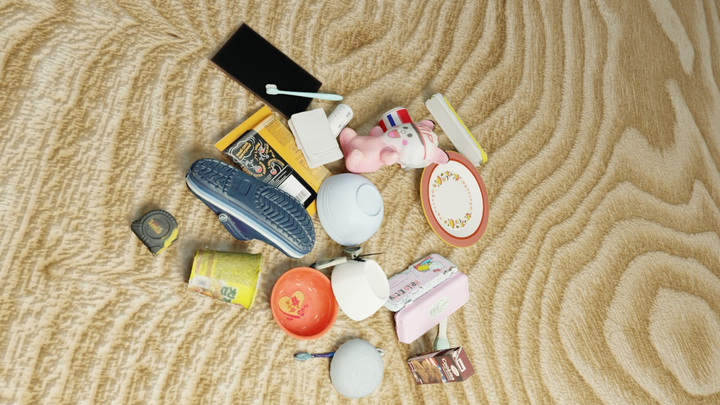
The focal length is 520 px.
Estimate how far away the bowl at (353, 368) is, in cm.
93.5
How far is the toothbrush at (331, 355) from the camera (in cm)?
95.0
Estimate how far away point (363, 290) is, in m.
0.933
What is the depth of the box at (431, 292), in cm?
106.7
